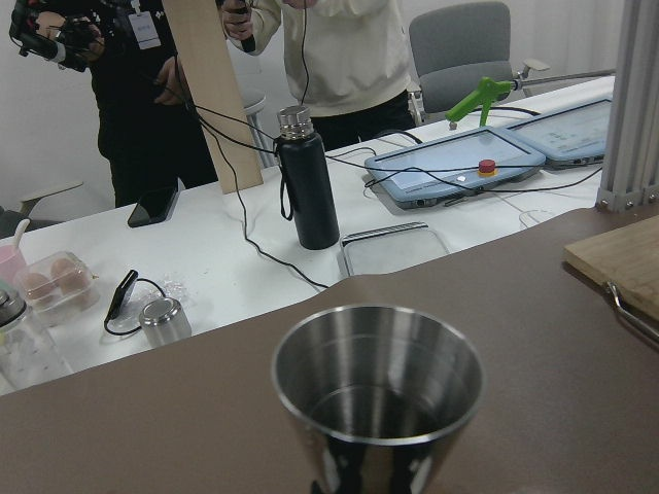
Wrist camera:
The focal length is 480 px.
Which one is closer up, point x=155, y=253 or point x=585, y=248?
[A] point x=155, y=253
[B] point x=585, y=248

[B] point x=585, y=248

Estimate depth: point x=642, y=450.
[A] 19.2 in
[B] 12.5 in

[B] 12.5 in

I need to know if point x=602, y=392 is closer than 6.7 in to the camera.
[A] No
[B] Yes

[A] No

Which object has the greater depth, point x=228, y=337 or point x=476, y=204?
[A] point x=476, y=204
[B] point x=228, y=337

[A] point x=476, y=204

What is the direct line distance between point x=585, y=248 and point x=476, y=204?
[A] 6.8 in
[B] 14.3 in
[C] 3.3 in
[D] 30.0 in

[B] 14.3 in

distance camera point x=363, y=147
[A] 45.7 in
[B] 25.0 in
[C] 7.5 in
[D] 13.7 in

[A] 45.7 in

